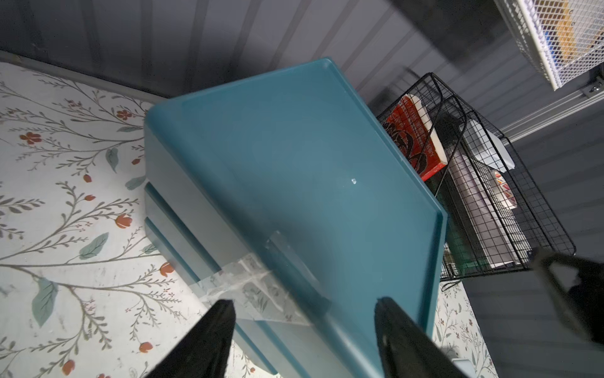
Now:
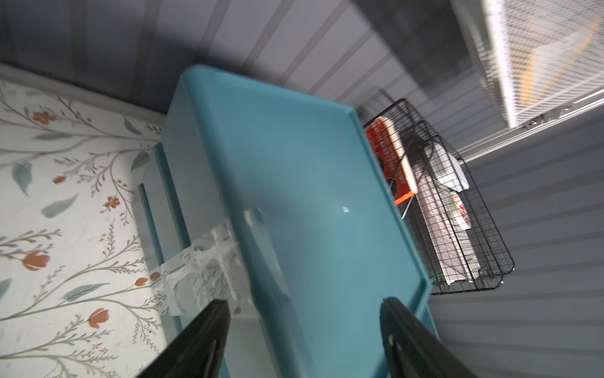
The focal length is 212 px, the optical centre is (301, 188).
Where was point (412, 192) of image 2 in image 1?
[442, 163]
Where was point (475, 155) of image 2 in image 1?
[523, 133]
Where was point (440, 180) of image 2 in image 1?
[477, 157]
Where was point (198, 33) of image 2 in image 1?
[235, 32]
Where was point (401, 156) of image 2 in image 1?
[429, 129]
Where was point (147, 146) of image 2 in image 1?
hidden
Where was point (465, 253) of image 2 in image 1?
[509, 232]
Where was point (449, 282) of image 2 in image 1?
[492, 263]
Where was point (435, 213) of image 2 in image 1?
[473, 191]
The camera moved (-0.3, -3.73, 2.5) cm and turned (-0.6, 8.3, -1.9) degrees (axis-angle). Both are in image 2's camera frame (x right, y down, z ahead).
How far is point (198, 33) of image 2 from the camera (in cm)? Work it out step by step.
In image 1: (235, 32)
Lens distortion: small, but non-square pixels can throw off triangulation
Depth ≈ 25.1 cm
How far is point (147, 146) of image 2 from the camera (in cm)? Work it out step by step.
In image 1: hidden, so can't triangulate
Depth ≈ 29.0 cm
